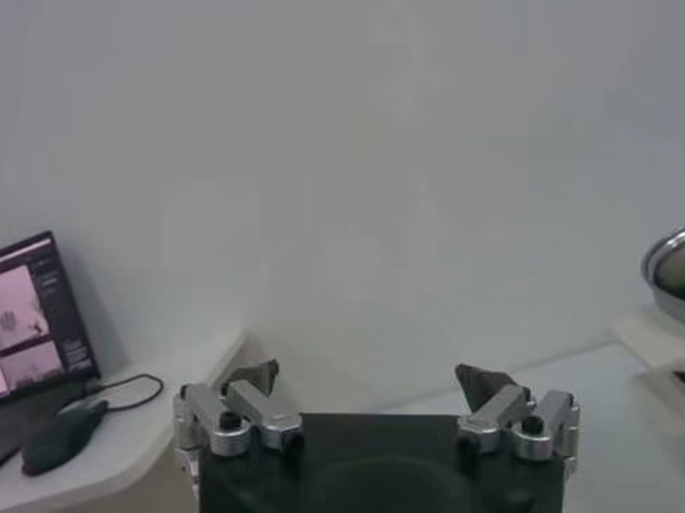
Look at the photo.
Report the depth value at pixel (28, 35). Answer in a sentence.
Answer: Pixel (28, 35) appears at a camera distance of 69.8 centimeters.
From where the camera stands, is the mouse at (63, 437) or pixel (409, 276) closer? Answer in a sentence.
Answer: When the mouse at (63, 437) and pixel (409, 276) are compared by distance to the camera, the closer is the mouse at (63, 437).
Straight-line distance, the mouse at (63, 437) to pixel (32, 84)? Tell me briefly.
Answer: Straight-line distance, the mouse at (63, 437) to pixel (32, 84): 53.7 centimeters.
Tell me how far into the scene pixel (137, 124) sits, measured from the camera. Answer in a sentence.
Answer: Pixel (137, 124) has a depth from the camera of 70.6 centimeters.
What is the depth value of pixel (76, 55)? Answer in a sentence.
Answer: The distance from the camera to pixel (76, 55) comes out to 69.5 centimeters.
From the viewpoint of this shot, is pixel (32, 84) under 200 centimeters away?
Answer: yep
